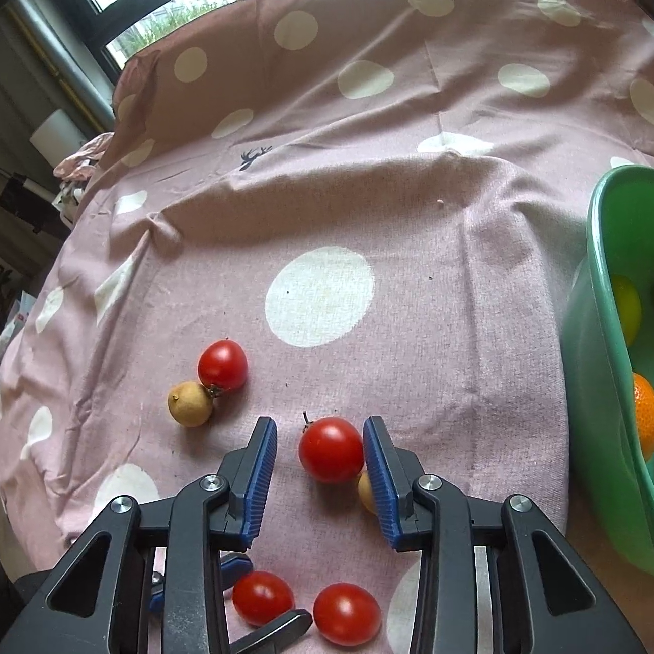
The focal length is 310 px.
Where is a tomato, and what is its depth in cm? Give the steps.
Pixel: (222, 365)
Opposite edges: (216, 341), (228, 392)
Size in the image = sqrt((228 - 216)**2 + (392 - 341)**2) = 52 px
Actual size ~ 2.9 cm
Depth = focal length * actual size / size in the image = 310 * 2.9 / 52 = 17.3 cm
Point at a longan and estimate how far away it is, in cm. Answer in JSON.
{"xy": [189, 403], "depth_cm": 15.3}
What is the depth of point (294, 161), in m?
0.225
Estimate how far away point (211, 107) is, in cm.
36.1
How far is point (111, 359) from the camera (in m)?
0.197
